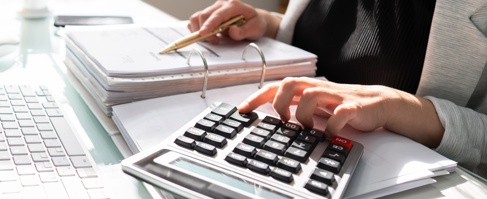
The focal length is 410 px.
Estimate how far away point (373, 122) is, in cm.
36.7
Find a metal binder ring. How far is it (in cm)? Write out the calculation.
Location: (205, 69)
Endpoints: (195, 48), (204, 97)
Apparent size = √((204 − 195)² + (97 − 48)²) = 50 px
Actual size ≈ 5.3 cm
Distance from the camera = focal length × actual size ÷ apparent size = 410 × 5.3 ÷ 50 = 43.5 cm
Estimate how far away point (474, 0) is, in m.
0.425
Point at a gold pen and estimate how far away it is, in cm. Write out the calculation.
Location: (199, 37)
Endpoints: (158, 52), (244, 19)
Apparent size = √((244 − 158)² + (52 − 19)²) = 92 px
Actual size ≈ 12.0 cm
Distance from the camera = focal length × actual size ÷ apparent size = 410 × 12.0 ÷ 92 = 53.5 cm
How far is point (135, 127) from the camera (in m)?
0.362
